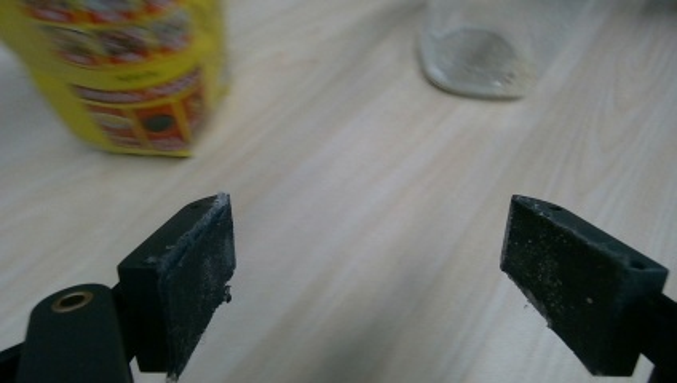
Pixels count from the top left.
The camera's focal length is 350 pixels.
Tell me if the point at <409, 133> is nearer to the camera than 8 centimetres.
no
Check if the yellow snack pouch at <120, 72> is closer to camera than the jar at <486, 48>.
yes
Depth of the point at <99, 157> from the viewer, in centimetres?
Somewhere near 16.7 centimetres.
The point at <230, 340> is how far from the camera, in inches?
Approximately 5.0 inches.
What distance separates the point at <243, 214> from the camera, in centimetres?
15.6 centimetres or so.
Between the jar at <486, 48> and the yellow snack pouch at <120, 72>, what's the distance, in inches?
Looks like 8.7 inches.
